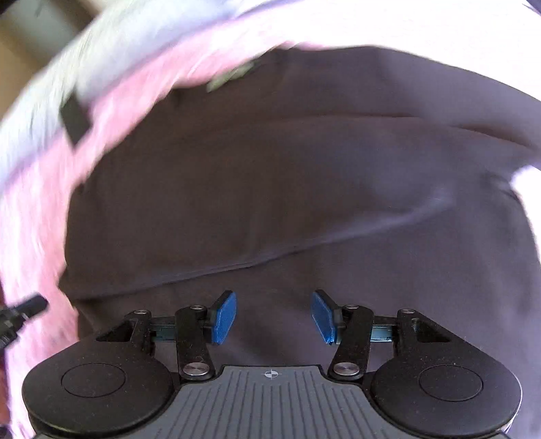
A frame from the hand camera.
range to point x=414, y=40 (cm): 20.2
true distance point x=129, y=195 to point x=144, y=255 (cm): 6.3
excess range of point x=286, y=77 relative to point x=144, y=255 (cm): 3.5
direct distance point x=414, y=40–point x=112, y=289 (cm): 39.5
closer: point x=129, y=195 or point x=112, y=289: point x=112, y=289
